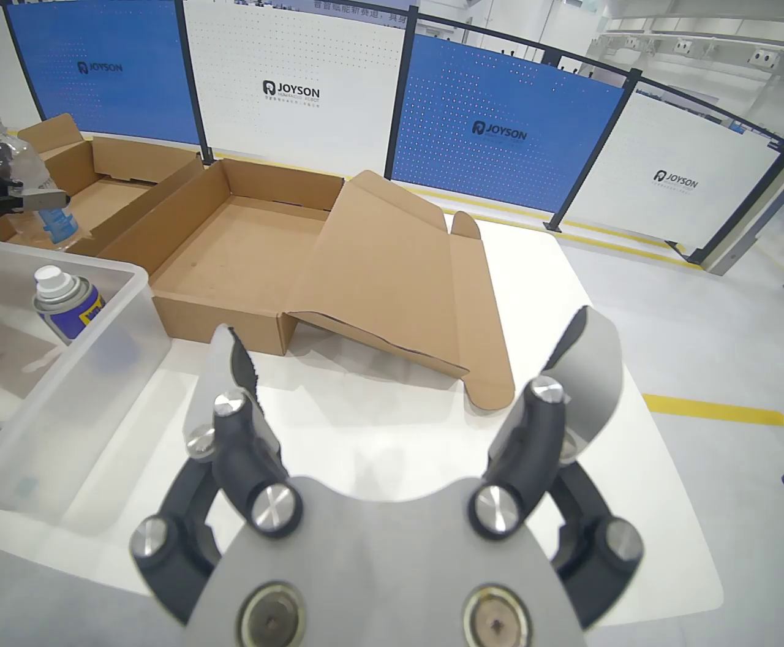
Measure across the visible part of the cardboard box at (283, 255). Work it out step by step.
Physical size ~ 48.0 cm
Endpoints: (137, 222), (495, 305)
Size in the image = sqrt((495 - 137)**2 + (305 - 222)**2) = 367 px
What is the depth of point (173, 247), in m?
0.399
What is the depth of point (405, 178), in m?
2.390
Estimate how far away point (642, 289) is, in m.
2.005
